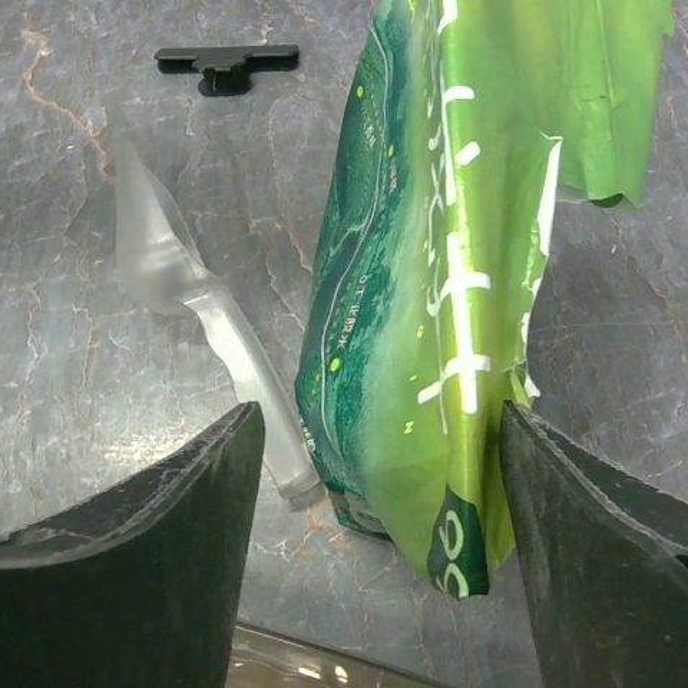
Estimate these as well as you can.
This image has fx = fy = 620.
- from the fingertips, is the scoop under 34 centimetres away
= yes
